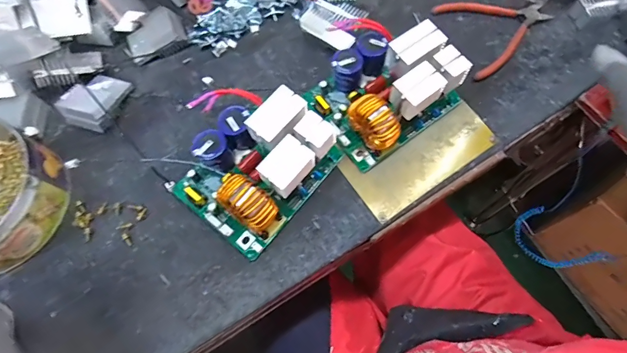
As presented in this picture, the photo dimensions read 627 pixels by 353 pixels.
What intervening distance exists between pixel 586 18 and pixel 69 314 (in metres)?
0.670

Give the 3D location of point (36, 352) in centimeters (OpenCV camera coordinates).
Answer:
(-25.6, 16.3, 38.6)

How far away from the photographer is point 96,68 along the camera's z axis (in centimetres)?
47.4

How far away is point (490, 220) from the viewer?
41.93 inches

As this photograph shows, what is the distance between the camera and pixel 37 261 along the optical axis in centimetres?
42.4

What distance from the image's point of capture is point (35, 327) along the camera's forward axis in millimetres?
396

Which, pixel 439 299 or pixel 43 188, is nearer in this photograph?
pixel 43 188

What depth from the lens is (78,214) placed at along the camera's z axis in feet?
1.405

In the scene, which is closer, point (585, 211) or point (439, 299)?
point (439, 299)

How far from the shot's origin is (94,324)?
391 millimetres

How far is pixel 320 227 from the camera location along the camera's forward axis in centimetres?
40.9

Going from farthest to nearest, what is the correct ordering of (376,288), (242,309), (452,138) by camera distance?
(376,288), (452,138), (242,309)

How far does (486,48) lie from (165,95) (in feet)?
1.319

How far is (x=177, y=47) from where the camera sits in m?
0.497

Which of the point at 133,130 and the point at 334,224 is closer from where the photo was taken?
the point at 334,224

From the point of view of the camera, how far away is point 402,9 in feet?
1.623

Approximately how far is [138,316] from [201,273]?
67 millimetres

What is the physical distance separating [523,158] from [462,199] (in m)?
0.222

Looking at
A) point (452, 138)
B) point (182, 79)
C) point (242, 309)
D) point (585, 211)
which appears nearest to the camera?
point (242, 309)

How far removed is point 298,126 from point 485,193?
2.703 ft

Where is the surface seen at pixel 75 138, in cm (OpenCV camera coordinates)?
(-27.4, -4.4, 46.5)

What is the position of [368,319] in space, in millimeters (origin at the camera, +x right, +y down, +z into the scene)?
(80, 202, 552)

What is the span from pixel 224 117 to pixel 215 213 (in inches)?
3.93
